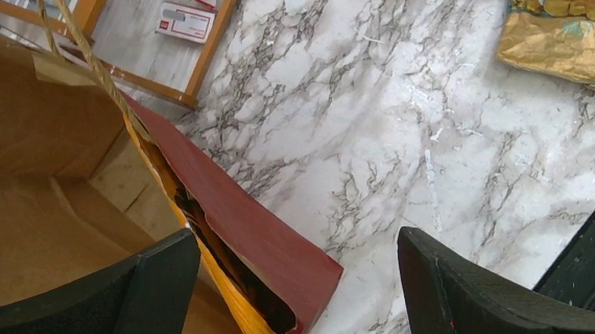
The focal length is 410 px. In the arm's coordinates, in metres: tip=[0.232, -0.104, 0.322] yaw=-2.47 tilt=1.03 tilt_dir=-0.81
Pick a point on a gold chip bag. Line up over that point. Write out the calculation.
Gold chip bag: pixel (569, 31)
Where the gripper would land: (350, 244)
Gap right in the image ≈ 0.227 m
Gap up in the image ≈ 0.209 m
Image right, in the arm's axes = (cos(yaw), sin(yaw)) = (cos(-2.47), sin(-2.47)) = (-0.783, -0.622)
Image up, in the arm's axes = (-sin(yaw), cos(yaw)) = (0.622, -0.783)
Move = gap right × image right + gap up × image up = 0.227 × (-0.783, -0.622) + 0.209 × (0.622, -0.783) = (-0.048, -0.305) m
Goal = tip + move = (0.232, -0.104) + (-0.048, -0.305) = (0.184, -0.409) m
Length of the move = √((-0.048)² + (-0.305)²) = 0.309 m
Already lined up (within 0.02 m)? 0.309 ≥ 0.02, so no
